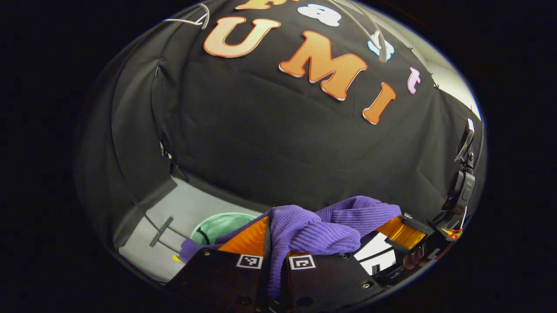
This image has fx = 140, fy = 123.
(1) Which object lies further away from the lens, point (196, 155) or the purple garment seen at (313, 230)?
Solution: point (196, 155)
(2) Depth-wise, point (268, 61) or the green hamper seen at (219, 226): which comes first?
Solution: the green hamper seen at (219, 226)
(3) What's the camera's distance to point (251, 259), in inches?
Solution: approximately 2.6 inches
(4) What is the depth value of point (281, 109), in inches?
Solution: approximately 23.3 inches
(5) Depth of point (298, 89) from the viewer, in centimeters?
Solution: approximately 53.7 centimeters
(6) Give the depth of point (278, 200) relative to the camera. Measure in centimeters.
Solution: approximately 98.6 centimeters
